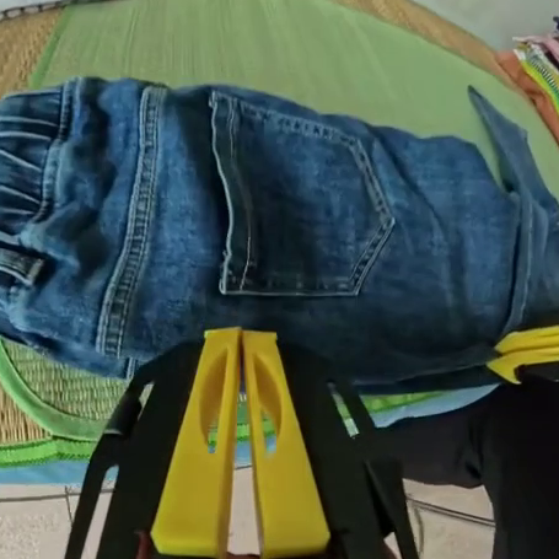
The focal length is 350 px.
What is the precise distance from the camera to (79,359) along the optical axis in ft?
0.844

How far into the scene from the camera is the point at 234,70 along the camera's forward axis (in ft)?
1.764

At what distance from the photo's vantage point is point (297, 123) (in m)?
0.408

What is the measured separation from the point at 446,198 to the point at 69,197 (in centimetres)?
49.0

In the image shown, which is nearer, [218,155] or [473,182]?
[218,155]

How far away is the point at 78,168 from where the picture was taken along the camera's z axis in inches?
10.82

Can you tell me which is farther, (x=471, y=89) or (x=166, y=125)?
(x=471, y=89)

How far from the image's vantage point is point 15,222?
0.241 metres

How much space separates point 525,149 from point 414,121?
57.4 cm

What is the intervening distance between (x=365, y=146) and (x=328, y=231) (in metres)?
0.138

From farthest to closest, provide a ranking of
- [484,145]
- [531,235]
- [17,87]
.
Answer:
[484,145] → [531,235] → [17,87]

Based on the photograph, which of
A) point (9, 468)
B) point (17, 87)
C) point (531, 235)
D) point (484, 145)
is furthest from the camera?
point (484, 145)

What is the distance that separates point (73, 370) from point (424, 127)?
2.599 feet

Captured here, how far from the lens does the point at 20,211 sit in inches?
9.68

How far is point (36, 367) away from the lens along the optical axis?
0.259 metres

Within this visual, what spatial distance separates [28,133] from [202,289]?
0.225 m

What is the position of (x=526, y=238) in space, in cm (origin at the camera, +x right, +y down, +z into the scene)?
(43.3, -8.8, 53.1)

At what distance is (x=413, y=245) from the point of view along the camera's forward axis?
46.4 cm

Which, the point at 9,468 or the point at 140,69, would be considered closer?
the point at 9,468

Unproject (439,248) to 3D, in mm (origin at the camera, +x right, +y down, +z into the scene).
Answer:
(231, -50, 480)

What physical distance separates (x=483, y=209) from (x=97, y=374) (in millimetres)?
551

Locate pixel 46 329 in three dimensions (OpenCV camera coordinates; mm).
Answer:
(-184, 33, 232)

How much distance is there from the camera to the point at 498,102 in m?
1.030
